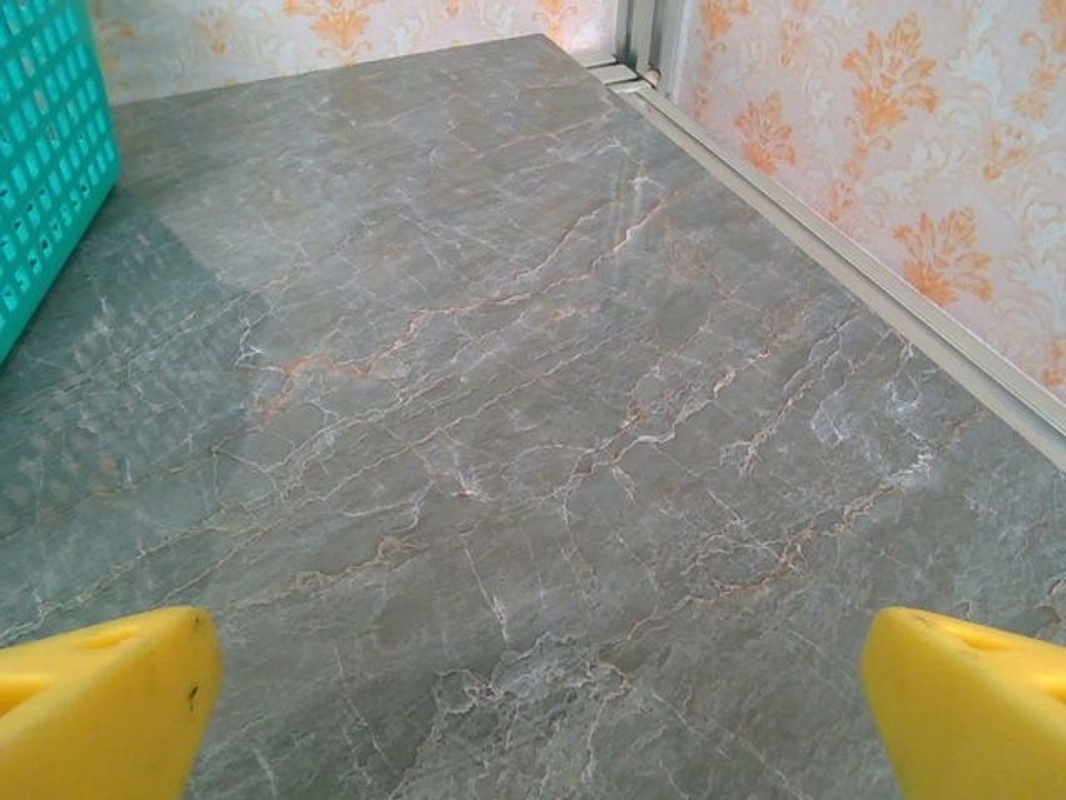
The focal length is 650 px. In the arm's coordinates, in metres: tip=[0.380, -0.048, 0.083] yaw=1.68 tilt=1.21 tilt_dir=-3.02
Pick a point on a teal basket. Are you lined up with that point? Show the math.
Teal basket: pixel (57, 134)
Spot straight below the gripper: (553, 766)
Offset right in the picture ≈ -0.190 m
Offset up in the picture ≈ 0.210 m
Picture right, in the arm's axes = (cos(yaw), sin(yaw)) = (cos(1.68), sin(1.68)) = (-0.109, 0.994)
Picture up, in the arm's axes = (-sin(yaw), cos(yaw)) = (-0.994, -0.109)
Move = offset right × picture right + offset up × picture up = -0.190 × (-0.109, 0.994) + 0.210 × (-0.994, -0.109) = (-0.188, -0.212) m
New position = tip + move = (0.380, -0.048) + (-0.188, -0.212) = (0.192, -0.260) m
Distance to move = √((-0.188)² + (-0.212)²) = 0.283 m
Lined up (within 0.02 m)? 0.283 ≥ 0.02, so no
